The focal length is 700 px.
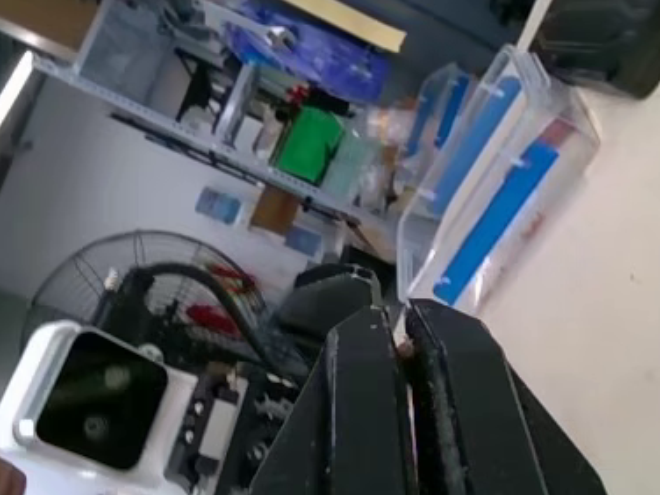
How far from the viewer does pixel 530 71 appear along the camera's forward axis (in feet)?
1.854

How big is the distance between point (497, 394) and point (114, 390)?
19.4 centimetres

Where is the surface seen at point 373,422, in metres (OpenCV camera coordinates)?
(0.004, 0.017, 0.066)

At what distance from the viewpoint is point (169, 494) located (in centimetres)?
23.9

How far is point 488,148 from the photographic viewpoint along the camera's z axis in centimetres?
64.5

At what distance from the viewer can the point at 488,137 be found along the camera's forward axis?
653 mm

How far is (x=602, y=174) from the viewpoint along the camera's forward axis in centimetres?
51.2

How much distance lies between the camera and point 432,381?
75 millimetres

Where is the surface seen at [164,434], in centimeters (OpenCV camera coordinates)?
(-5.7, 6.4, 23.9)

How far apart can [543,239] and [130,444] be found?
41.7 cm

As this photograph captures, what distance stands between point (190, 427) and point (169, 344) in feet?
0.116

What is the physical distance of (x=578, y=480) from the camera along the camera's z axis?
0.063 m

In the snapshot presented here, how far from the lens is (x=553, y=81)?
55.2cm

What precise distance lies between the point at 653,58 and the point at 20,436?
0.443 metres

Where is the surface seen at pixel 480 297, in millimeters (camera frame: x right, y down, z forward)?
(131, 44, 601)

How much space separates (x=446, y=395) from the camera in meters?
0.071
